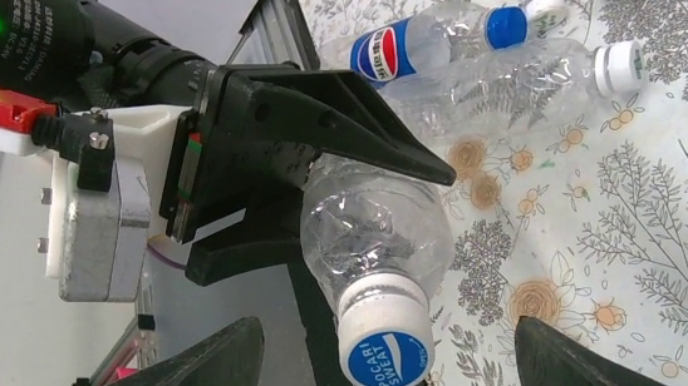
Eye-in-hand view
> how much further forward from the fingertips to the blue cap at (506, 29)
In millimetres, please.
about 293 millimetres
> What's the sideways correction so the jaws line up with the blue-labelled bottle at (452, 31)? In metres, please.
right: 0.047 metres
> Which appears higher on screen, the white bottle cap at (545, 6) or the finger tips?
the white bottle cap at (545, 6)
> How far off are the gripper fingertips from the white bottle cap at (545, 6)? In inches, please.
about 12.7 inches
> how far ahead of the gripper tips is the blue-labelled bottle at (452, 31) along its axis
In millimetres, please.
about 315 millimetres
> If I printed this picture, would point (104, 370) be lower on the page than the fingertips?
yes
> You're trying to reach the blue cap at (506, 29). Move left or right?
right
